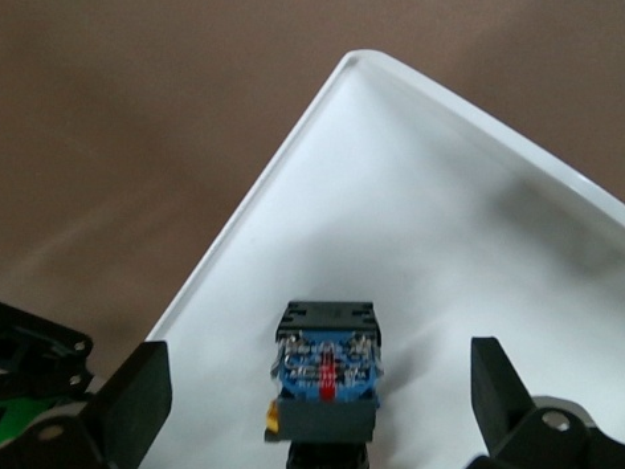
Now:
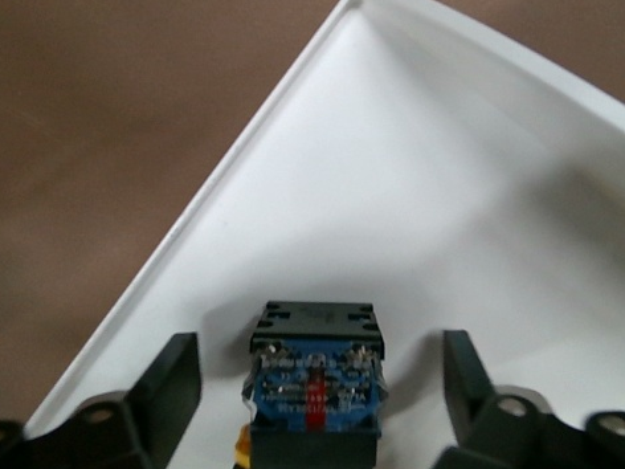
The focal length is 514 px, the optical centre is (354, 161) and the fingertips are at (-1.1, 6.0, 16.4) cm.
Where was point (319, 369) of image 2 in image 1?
[329, 353]
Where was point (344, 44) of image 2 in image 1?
[345, 94]
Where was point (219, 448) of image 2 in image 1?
[254, 417]
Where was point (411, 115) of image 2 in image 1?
[401, 149]
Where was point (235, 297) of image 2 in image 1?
[263, 296]
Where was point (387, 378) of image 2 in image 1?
[383, 360]
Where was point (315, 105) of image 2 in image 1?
[322, 142]
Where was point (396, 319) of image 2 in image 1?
[391, 312]
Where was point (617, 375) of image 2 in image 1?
[574, 359]
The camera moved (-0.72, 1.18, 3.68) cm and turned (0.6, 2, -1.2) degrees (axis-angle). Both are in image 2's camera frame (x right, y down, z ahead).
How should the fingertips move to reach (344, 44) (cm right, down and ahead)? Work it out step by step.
Same point in image 1: (345, 94)
Lens distortion: small
With the camera's turn undone = (345, 94) rotated by (-0.6, -2, 1.2) degrees = (328, 99)
Parallax in y = 99 - 44 = 55 px
Pixels from centre = 99 - 161 = -62 px
Depth = (focal length × move down - pixels from centre × move ahead) / parallax = (514 × 1.18 - (-62) × 3.68) / 55 = (606.52 - (-228.16)) / 55 = 834.68 / 55 = 15.2 cm
Right of the camera = (x - centre x) × depth / focal length = (344 - 354) × 15.2 / 514 = -0.3 cm
Down from the camera = (y - centre y) × depth / focal length = (44 - 161) × 15.2 / 514 = -3.5 cm
Offset = (right, down, depth) - fingertips = (-0.3, -3.5, 15.2) - (-1.1, 6.0, 16.4) = (0.8, -9.5, -1.2) cm
If I closed now, would that point be between the fingertips? no
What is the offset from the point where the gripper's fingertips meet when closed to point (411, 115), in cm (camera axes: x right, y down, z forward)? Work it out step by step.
Same point in image 1: (401, 149)
Lens distortion: small
With the camera's turn undone = (401, 149) rotated by (-0.6, -2, 1.2) degrees = (383, 155)
Parallax in y = 155 - 115 = 40 px
Pixels from centre = 155 - 161 = -6 px
Depth = (focal length × move down - pixels from centre × move ahead) / parallax = (514 × 1.18 - (-6) × 3.68) / 40 = (606.52 - (-22.08)) / 40 = 628.6 / 40 = 15.7 cm
Right of the camera = (x - centre x) × depth / focal length = (411 - 354) × 15.7 / 514 = 1.7 cm
Down from the camera = (y - centre y) × depth / focal length = (115 - 161) × 15.7 / 514 = -1.4 cm
Offset = (right, down, depth) - fingertips = (1.7, -1.4, 15.7) - (-1.1, 6.0, 16.4) = (2.8, -7.4, -0.7) cm
If I closed now, would that point be between the fingertips? no
